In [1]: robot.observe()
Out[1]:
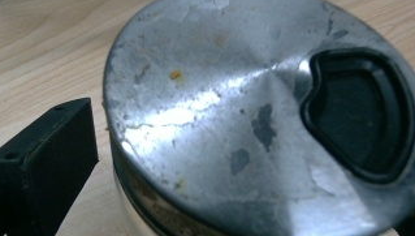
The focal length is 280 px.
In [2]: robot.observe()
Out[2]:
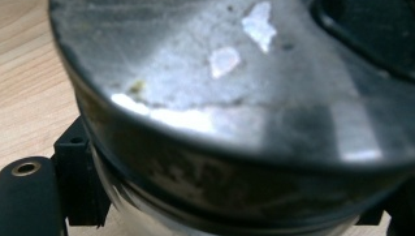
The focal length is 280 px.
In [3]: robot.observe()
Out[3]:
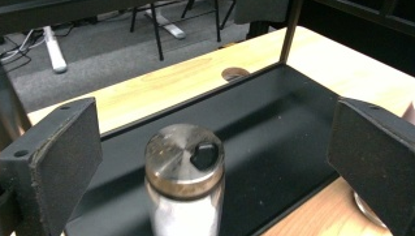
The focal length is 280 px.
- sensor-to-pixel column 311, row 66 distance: 483mm.
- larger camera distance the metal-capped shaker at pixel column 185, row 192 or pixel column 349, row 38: Pixel column 349, row 38.
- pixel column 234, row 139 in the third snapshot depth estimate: 320mm.
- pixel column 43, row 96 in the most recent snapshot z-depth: 1443mm.
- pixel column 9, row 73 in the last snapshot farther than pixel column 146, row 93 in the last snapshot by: 1174mm.
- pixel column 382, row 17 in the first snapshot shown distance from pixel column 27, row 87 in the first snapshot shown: 252mm.
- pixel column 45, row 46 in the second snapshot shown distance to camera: 162mm.
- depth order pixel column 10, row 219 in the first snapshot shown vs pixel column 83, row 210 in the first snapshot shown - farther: Pixel column 83, row 210 in the first snapshot shown.
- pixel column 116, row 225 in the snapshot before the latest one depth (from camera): 105mm.
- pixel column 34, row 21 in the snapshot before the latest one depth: 172mm.
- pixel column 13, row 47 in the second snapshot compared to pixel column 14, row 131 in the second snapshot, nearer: Pixel column 14, row 131 in the second snapshot.
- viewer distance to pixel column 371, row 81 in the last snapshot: 456mm.
